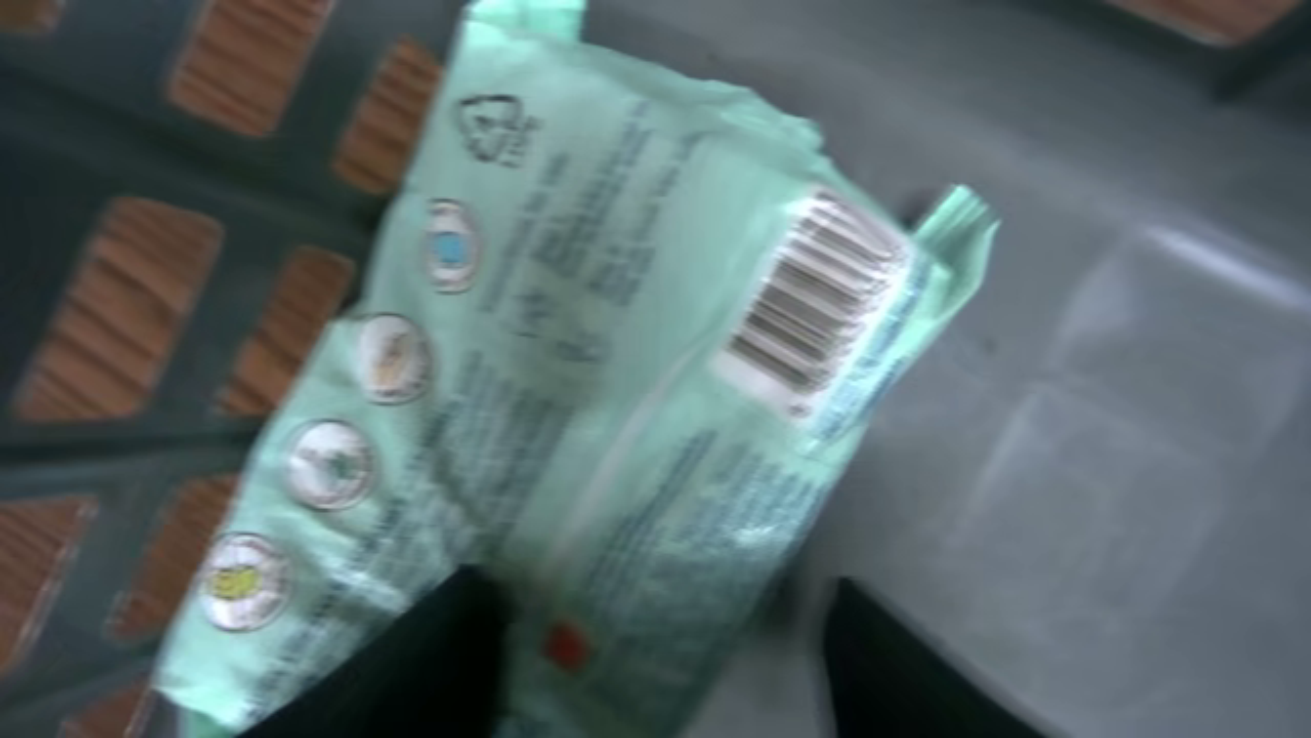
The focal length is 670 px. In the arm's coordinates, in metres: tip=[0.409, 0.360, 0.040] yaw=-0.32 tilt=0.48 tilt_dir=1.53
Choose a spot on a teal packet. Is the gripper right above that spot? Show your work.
Teal packet: at (570, 419)
Going straight down, the gripper lands at: (652, 606)
Offset right in the image ≈ -0.011 m
Offset up in the image ≈ 0.026 m
Image right, in the arm's axes = (cos(yaw), sin(yaw)) = (cos(-0.32), sin(-0.32)) = (0.949, -0.315)
Image up, in the arm's axes = (-sin(yaw), cos(yaw)) = (0.315, 0.949)
Move = offset right × image right + offset up × image up = -0.011 × (0.949, -0.315) + 0.026 × (0.315, 0.949) = (-0.002, 0.028) m
Goal = tip + move = (0.409, 0.360) + (-0.002, 0.028) = (0.407, 0.388) m
Distance to move = √((-0.002)² + 0.028²) = 0.028 m
Lined up (within 0.02 m)? 0.028 ≥ 0.02, so no
